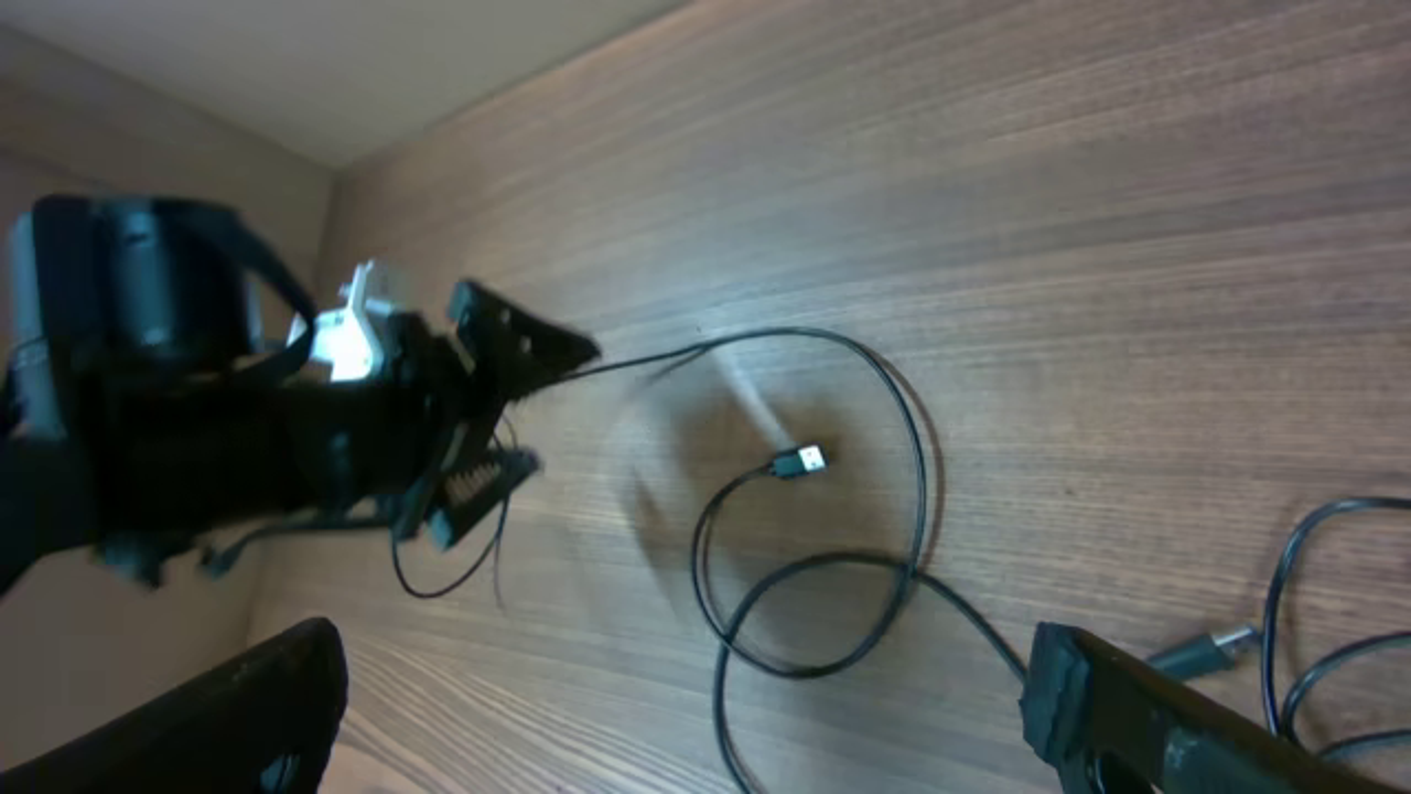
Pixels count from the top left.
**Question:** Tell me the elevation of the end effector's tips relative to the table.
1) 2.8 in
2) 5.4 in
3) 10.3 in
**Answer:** 3)

